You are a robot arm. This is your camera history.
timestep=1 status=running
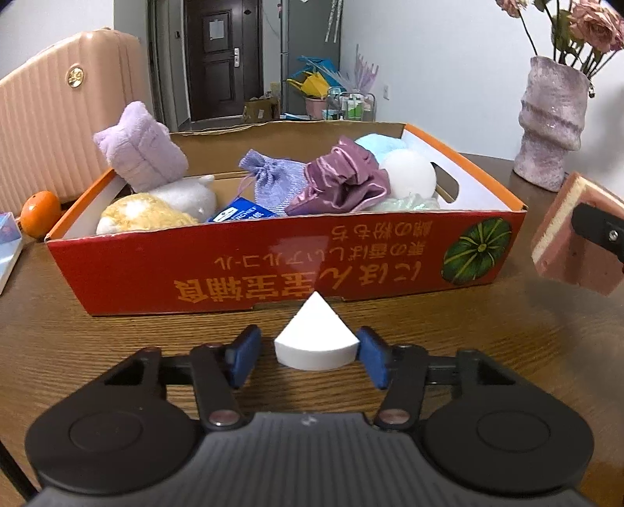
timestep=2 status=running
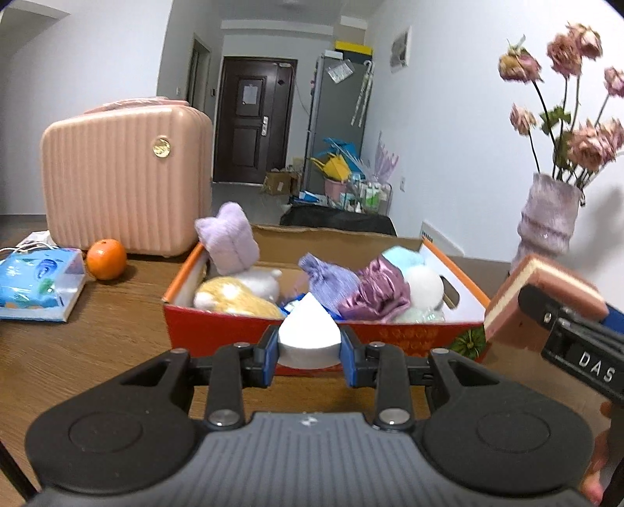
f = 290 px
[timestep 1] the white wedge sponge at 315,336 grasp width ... 3.7 centimetres
